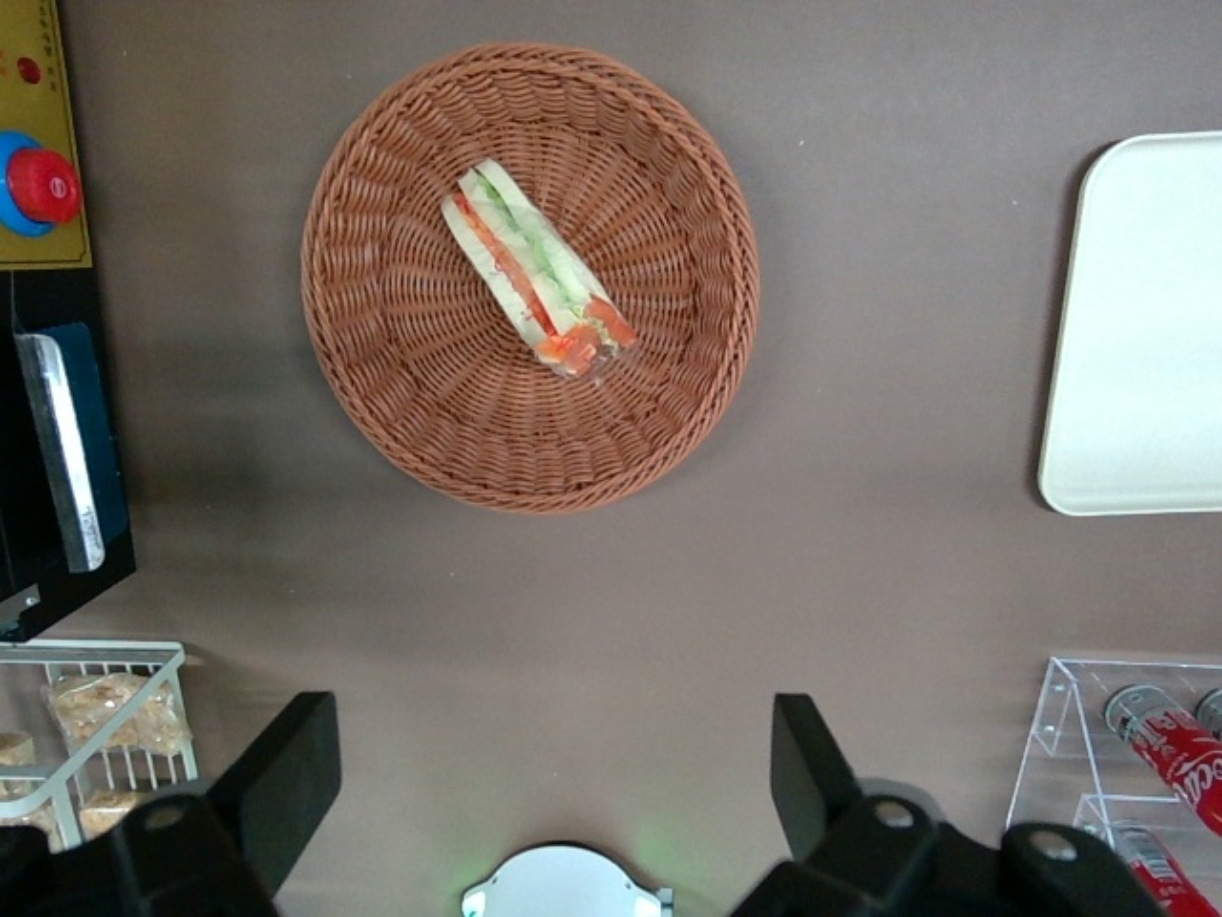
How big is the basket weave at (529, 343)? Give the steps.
Physical size ~ 28.9 cm
Endpoints: (529, 44), (529, 511)
Size in the image = 511 - 44 = 467 px
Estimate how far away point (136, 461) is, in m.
0.571
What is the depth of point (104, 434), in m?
0.497
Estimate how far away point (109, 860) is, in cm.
9.9
